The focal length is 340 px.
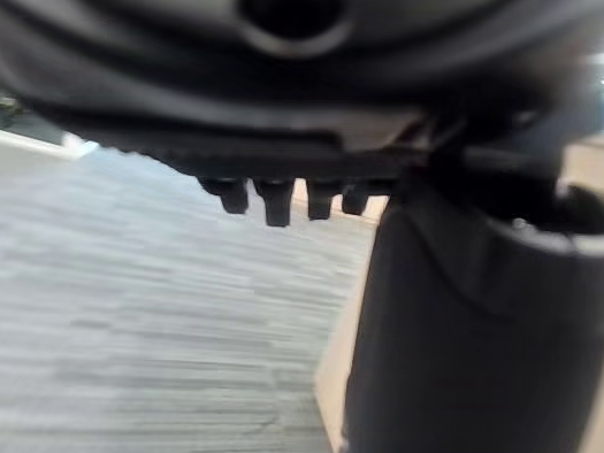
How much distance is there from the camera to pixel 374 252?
0.07m

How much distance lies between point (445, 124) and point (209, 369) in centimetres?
111.9

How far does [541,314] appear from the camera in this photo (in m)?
0.05

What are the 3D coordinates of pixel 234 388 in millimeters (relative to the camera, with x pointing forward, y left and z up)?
(989, 199, -481)

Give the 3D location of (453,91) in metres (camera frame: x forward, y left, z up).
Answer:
(0.048, -0.021, 0.019)

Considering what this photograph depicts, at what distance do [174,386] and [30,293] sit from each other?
578mm

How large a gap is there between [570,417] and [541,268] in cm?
2.9

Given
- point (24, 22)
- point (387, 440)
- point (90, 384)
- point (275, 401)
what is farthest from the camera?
point (275, 401)

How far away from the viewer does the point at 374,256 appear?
2.89 inches

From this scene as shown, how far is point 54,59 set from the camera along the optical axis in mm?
45

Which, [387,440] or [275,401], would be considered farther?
[275,401]

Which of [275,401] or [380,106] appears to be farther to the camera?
[275,401]

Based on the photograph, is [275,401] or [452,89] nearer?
[452,89]

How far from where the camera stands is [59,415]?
74.3cm

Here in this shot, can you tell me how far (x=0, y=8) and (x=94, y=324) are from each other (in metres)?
1.22

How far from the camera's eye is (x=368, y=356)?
0.07 meters

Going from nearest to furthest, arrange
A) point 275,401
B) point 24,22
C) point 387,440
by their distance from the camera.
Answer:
point 24,22 → point 387,440 → point 275,401

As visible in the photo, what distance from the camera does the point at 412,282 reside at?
6.0 centimetres

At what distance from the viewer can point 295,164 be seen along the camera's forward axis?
0.06 meters

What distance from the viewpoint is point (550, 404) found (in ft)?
0.17

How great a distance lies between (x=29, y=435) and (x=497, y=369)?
0.95m

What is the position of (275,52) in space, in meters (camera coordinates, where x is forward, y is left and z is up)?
(0.045, 0.003, 0.022)

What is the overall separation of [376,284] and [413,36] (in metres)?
0.04
